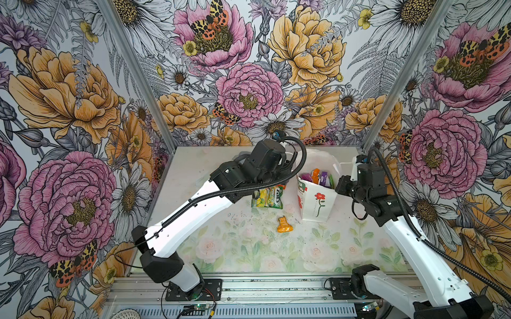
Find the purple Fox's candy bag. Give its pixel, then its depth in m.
(322, 177), 0.857 m
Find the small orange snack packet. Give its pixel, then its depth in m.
(284, 227), 0.900 m
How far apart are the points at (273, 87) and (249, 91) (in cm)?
12.1
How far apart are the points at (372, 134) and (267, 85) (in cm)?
69.3
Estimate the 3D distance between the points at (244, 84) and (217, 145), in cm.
43.4
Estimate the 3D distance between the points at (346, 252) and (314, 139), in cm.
66.2
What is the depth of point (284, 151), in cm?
46.5
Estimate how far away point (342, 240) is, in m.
0.879
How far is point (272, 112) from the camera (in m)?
1.084
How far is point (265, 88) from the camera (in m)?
0.982
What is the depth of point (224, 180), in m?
0.428
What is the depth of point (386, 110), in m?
1.056
